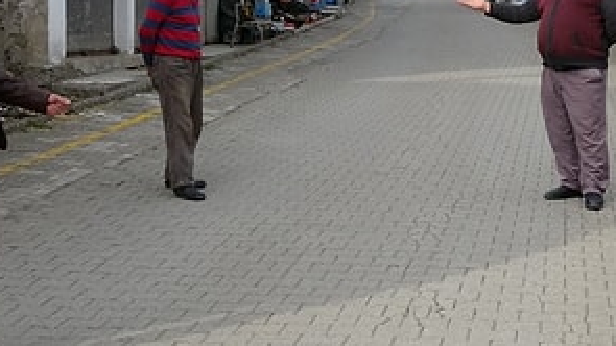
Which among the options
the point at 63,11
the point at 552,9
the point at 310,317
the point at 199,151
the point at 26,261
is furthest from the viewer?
the point at 63,11

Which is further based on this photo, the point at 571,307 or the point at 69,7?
the point at 69,7

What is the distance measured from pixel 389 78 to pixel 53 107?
462 inches

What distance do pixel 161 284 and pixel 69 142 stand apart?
15.8 feet

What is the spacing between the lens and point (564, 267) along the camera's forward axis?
21.5 ft

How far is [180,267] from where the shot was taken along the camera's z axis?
21.6 ft

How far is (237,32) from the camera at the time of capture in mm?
21584

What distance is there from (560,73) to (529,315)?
9.94ft

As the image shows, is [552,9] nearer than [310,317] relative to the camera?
No

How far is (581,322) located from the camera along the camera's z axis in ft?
18.1

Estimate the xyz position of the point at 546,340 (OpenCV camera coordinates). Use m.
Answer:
(1.08, 0.77, 5.25)

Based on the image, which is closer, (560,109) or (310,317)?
(310,317)

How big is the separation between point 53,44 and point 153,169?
5292 millimetres

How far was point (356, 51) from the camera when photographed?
21.5 m

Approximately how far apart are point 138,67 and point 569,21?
9.36 meters

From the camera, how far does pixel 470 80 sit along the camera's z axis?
53.2 ft

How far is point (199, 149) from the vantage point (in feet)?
34.9

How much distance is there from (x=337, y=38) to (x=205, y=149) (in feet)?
47.5

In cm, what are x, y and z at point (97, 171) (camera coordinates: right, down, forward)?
(-167, -1, 947)

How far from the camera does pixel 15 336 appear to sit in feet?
17.9

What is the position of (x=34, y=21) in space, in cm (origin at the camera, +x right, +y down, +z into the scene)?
(-323, -181, 1416)

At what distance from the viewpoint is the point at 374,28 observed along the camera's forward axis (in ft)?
93.0

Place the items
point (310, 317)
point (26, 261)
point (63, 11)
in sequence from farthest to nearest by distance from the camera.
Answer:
point (63, 11), point (26, 261), point (310, 317)
